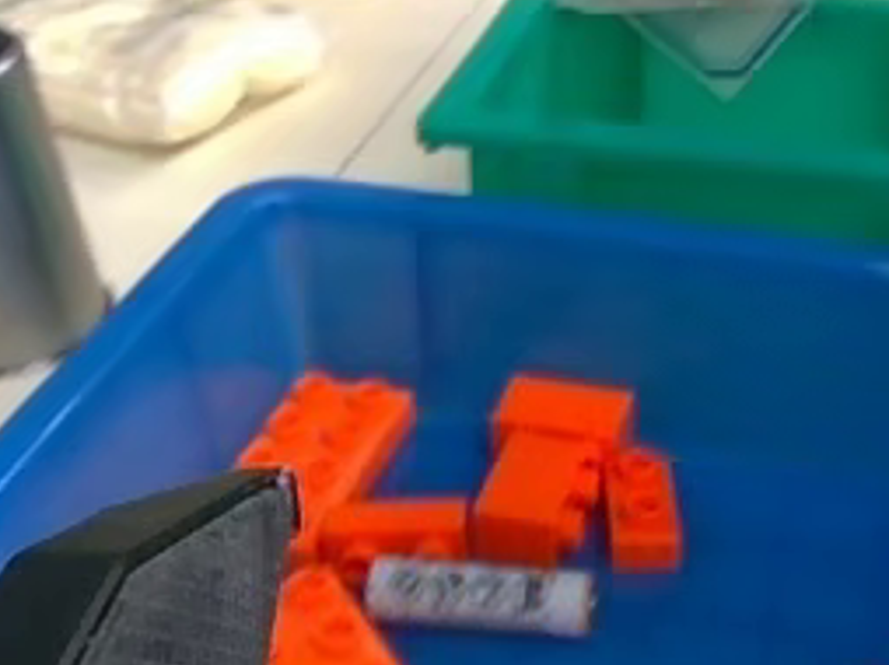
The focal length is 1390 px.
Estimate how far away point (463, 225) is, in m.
0.327
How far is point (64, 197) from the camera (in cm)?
37.9
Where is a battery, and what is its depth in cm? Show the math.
Location: (411, 589)
Opposite edges: (365, 588), (592, 604)
Apparent span = √((592 − 365)² + (604 − 588)²) = 228 px
True span ≈ 4.7 cm
Depth = focal length × true span ÷ apparent span = 1390 × 4.7 ÷ 228 = 28.7 cm
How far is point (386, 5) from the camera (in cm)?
63.5
